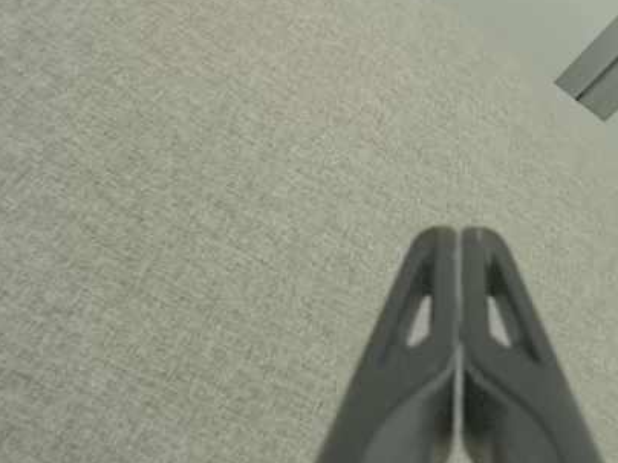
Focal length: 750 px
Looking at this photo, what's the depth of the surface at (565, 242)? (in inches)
12.6 in
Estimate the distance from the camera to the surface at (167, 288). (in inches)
8.3 in
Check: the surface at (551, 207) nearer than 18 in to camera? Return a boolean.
true
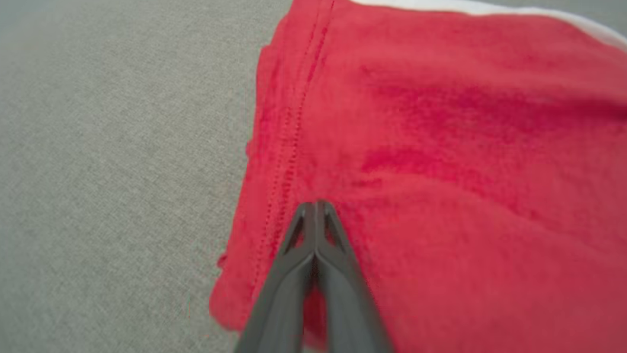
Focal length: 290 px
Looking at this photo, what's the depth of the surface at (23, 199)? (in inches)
7.2 in
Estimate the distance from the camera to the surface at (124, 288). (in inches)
5.5 in
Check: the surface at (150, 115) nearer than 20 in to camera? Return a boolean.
true
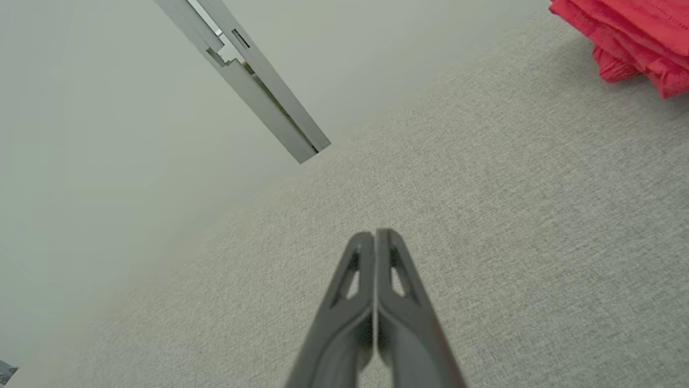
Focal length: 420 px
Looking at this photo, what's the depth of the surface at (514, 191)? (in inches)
9.7 in
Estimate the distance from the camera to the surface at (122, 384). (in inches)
14.0 in
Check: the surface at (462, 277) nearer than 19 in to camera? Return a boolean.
true
